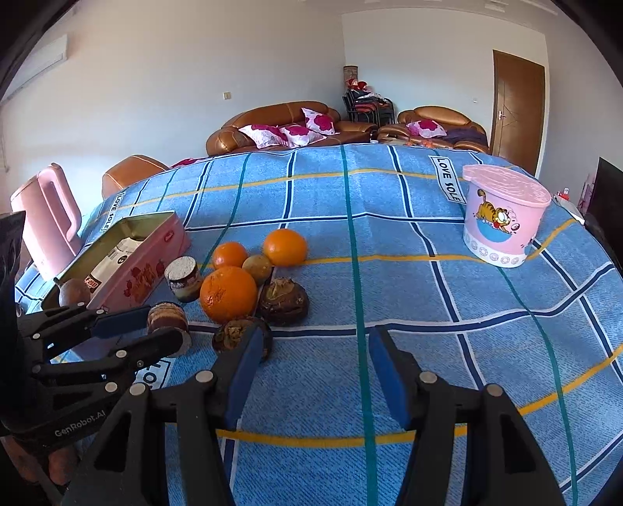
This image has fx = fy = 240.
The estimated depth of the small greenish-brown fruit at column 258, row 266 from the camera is 19.9 centimeters.
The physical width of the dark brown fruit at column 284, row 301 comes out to 3.7 centimeters.
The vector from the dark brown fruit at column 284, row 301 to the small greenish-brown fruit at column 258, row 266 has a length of 5.0 centimeters.
